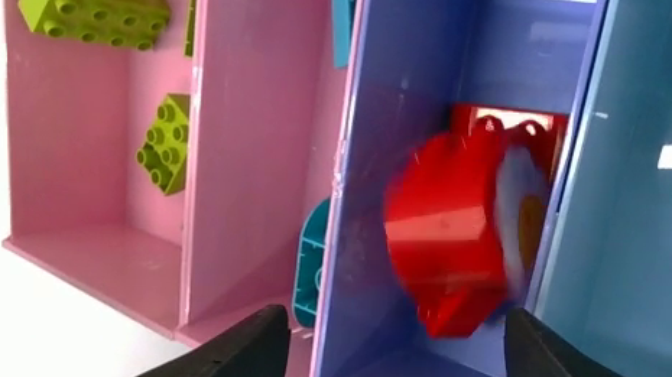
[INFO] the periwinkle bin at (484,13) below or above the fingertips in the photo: Above.
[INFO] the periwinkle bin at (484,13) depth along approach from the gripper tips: 0.134 metres.
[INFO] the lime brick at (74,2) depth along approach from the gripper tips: 0.184 metres.
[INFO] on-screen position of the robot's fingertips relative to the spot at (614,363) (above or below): Above.
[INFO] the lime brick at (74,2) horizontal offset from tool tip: Left by 0.161 metres.
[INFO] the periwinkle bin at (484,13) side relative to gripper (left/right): Right.
